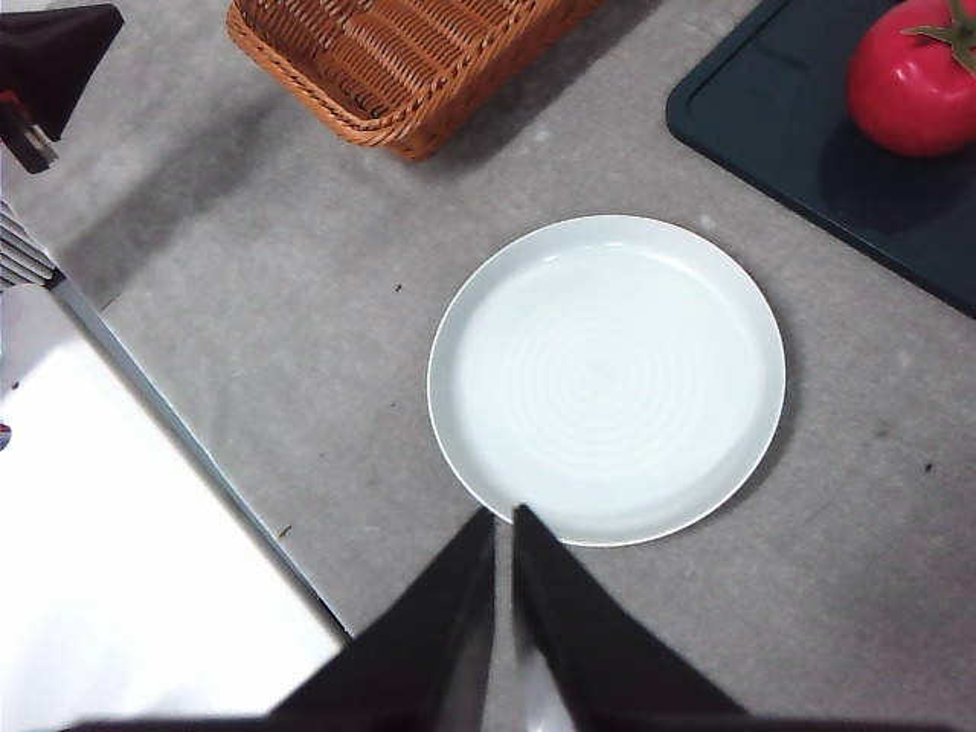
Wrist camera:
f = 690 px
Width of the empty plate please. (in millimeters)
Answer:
186
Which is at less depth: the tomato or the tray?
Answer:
tomato
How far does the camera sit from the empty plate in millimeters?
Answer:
372
